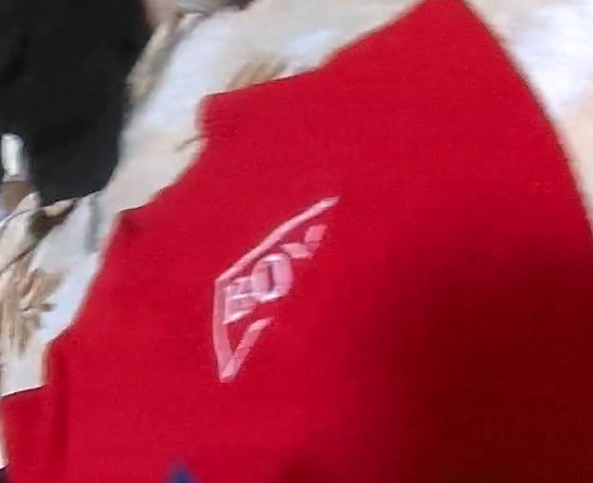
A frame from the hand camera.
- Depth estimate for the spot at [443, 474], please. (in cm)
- 11.6 centimetres
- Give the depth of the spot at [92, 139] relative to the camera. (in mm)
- 443 millimetres
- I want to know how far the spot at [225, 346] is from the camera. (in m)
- 0.204 metres
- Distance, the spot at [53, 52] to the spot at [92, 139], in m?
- 0.098 metres
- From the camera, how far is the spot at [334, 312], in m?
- 0.164 metres
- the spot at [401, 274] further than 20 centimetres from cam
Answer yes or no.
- no
